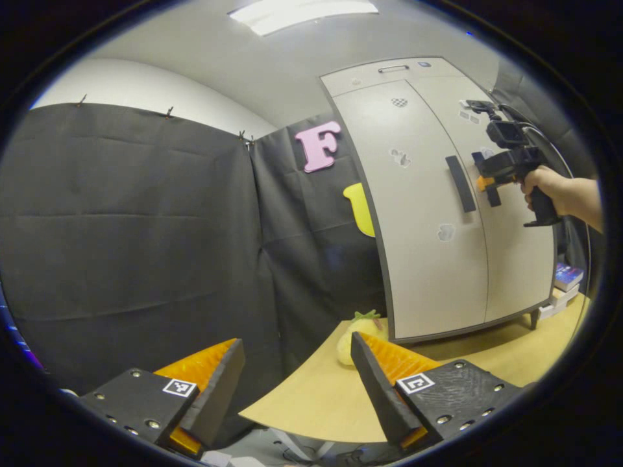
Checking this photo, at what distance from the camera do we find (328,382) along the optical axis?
0.462m

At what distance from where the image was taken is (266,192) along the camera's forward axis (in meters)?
1.173

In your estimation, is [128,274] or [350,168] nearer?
[128,274]

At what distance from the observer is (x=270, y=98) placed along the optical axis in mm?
1924

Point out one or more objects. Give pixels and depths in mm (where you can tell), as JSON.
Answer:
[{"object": "wooden table", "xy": [321, 395]}, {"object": "black cloth wall", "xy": [126, 227], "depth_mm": 501}, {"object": "yellow plush toy", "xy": [344, 344], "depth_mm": 591}, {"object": "shoe cabinet", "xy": [438, 214], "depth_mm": 427}]

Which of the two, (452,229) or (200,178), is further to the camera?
(200,178)

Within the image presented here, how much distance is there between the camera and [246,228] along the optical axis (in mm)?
1048

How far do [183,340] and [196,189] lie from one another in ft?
2.404

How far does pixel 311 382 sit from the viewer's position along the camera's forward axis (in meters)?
0.473

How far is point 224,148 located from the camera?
1046 mm

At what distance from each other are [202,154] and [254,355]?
1187mm

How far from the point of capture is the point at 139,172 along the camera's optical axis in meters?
0.568

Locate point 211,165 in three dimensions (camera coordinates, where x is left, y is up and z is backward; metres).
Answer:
(0.509, 0.405, -0.935)

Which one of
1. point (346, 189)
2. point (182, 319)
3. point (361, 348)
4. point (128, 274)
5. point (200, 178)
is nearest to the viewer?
point (361, 348)

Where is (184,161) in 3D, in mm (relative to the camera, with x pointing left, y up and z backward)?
(583, 390, -783)

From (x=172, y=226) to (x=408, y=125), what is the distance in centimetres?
88.2

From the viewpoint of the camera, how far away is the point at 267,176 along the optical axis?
46.40 inches

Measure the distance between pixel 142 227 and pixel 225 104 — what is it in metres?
1.864
